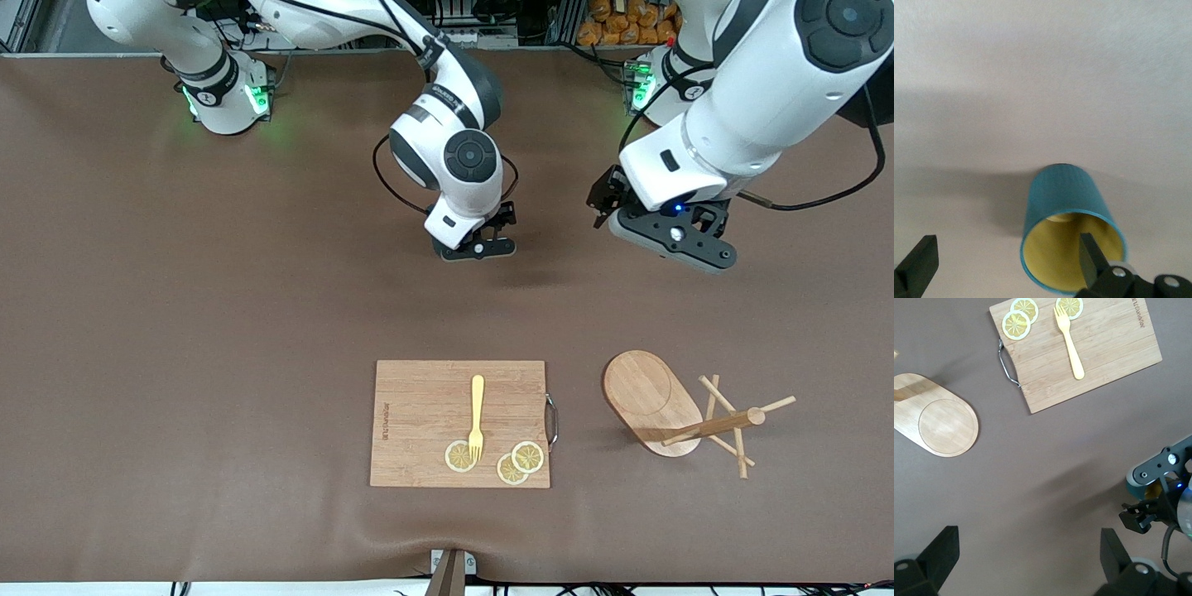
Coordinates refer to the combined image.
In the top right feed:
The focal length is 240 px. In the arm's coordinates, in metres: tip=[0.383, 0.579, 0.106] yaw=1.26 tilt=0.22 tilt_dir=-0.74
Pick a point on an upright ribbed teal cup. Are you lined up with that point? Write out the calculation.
Upright ribbed teal cup: pixel (1068, 239)
Where the gripper would land: (1023, 175)
Gap right in the image: about 0.048 m
Gap up in the image: about -0.052 m
Image right, in the arm's axes = (cos(yaw), sin(yaw)) = (cos(1.26), sin(1.26)) = (0.306, 0.952)
Image up, in the arm's axes = (-sin(yaw), cos(yaw)) = (-0.952, 0.306)
Move = gap right * image right + gap up * image up = 0.048 * (0.306, 0.952) + (-0.052) * (-0.952, 0.306) = (0.064, 0.030) m
Target = tip + move = (0.383, 0.579) + (0.064, 0.030) = (0.447, 0.609) m
Length of the move = sqrt(0.064^2 + 0.030^2) = 0.071 m
Lined up (within 0.02 m)? 0.071 >= 0.02, so no
